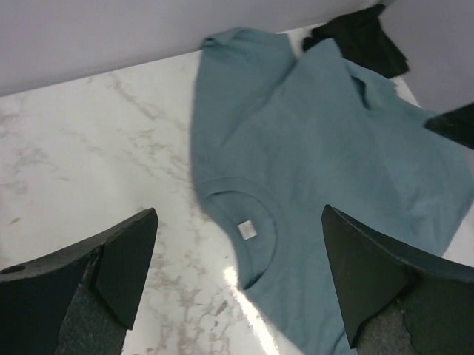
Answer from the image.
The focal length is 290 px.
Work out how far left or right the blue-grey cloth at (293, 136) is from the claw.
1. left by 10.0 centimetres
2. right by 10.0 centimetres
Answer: 2.
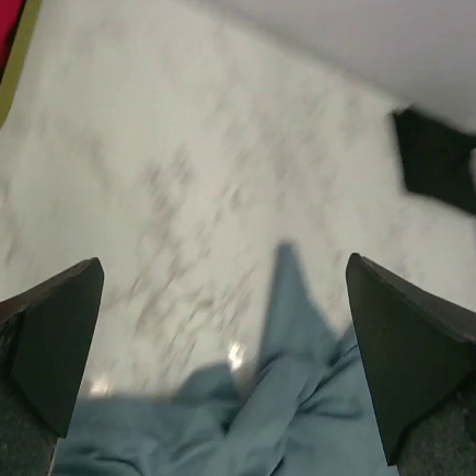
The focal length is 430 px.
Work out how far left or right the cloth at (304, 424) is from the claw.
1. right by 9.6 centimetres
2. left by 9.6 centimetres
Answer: 1.
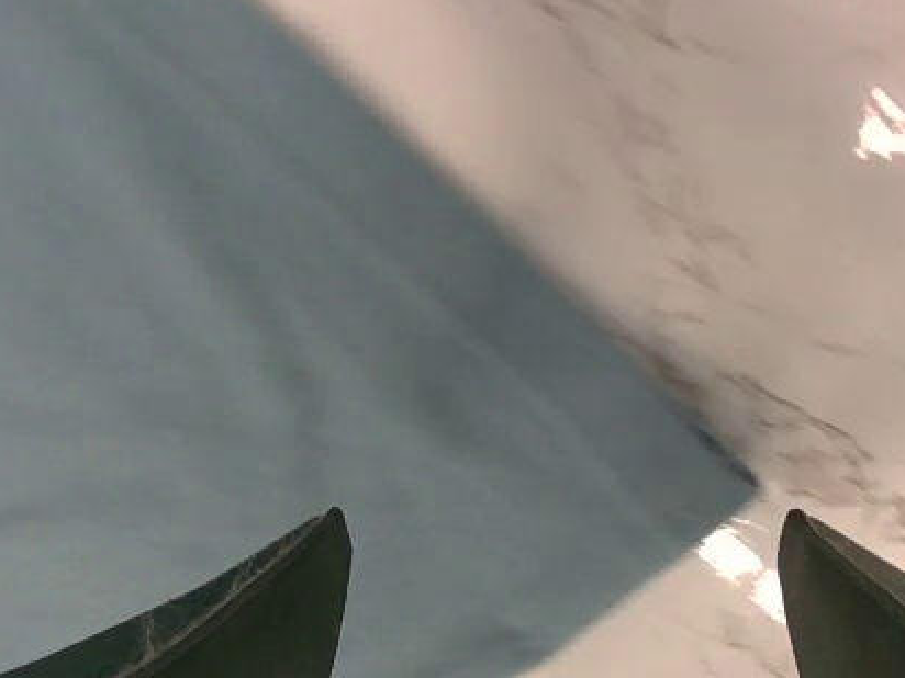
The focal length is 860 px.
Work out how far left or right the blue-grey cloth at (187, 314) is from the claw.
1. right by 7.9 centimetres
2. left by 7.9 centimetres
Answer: 2.
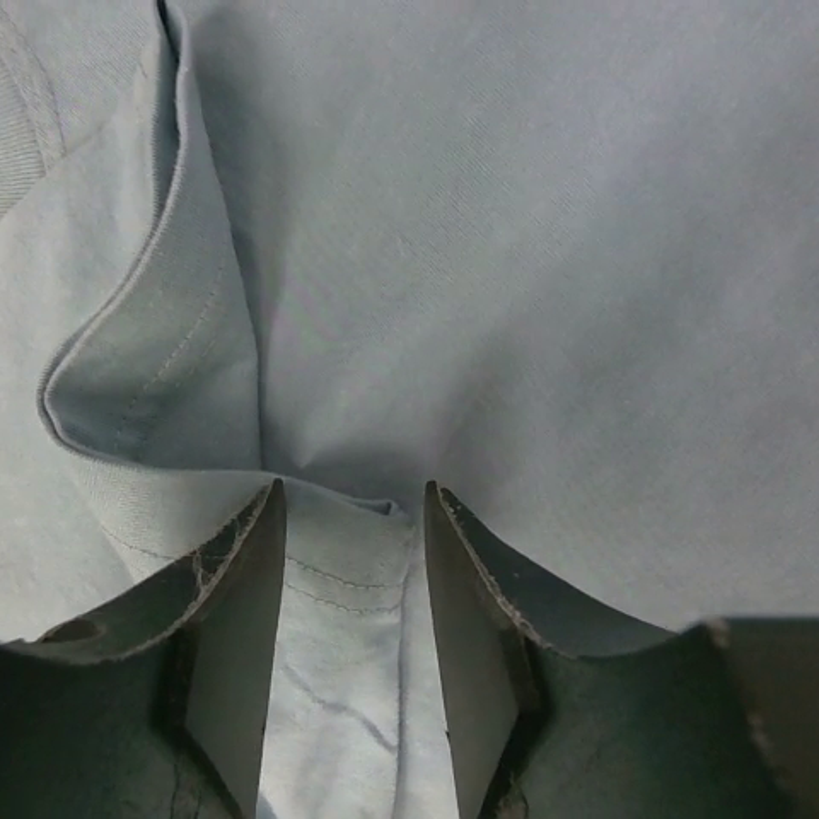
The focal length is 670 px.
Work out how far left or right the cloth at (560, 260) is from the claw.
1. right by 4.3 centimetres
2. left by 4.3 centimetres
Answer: 1.
